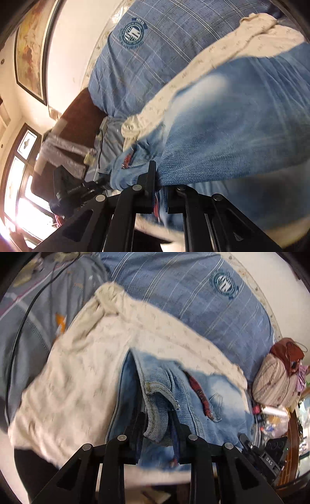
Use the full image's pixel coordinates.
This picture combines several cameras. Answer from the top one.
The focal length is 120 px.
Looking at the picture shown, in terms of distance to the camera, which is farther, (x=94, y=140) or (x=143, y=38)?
(x=94, y=140)

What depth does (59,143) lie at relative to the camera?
0.59 metres

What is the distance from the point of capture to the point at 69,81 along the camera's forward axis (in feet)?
2.98

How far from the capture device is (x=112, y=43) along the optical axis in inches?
16.92

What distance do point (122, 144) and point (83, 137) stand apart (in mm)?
392

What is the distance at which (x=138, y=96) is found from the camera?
0.53 metres

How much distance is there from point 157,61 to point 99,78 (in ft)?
1.31

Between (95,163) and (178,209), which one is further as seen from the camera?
(95,163)

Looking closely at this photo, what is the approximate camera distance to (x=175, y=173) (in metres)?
0.09

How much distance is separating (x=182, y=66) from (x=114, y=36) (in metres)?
0.36

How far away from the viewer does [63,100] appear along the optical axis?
1112 millimetres

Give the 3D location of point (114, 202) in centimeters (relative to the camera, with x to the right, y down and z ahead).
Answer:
(-2.8, 4.7, 6.6)

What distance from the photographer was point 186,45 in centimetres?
31.3

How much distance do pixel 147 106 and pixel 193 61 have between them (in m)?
0.26

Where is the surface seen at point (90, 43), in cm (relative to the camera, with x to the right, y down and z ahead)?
(-50.2, -67.2, 62.8)

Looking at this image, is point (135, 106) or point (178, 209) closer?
point (178, 209)

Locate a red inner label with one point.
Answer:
(128, 159)

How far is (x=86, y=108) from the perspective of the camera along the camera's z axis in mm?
831
